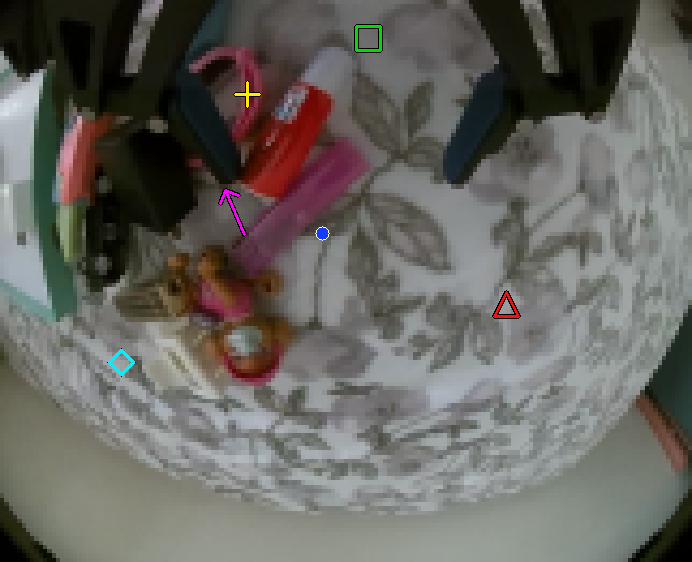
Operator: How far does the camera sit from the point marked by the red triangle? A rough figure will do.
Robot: 16 cm.
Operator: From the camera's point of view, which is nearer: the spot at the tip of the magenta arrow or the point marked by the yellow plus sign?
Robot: The point marked by the yellow plus sign.
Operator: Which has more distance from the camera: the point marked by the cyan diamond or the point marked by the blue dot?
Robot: The point marked by the cyan diamond.
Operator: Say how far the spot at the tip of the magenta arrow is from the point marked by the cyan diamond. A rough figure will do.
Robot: 19 cm.
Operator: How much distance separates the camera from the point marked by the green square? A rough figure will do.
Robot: 10 cm.
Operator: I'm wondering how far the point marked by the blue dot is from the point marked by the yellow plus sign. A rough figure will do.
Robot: 8 cm.
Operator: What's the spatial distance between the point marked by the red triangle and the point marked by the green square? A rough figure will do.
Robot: 17 cm.
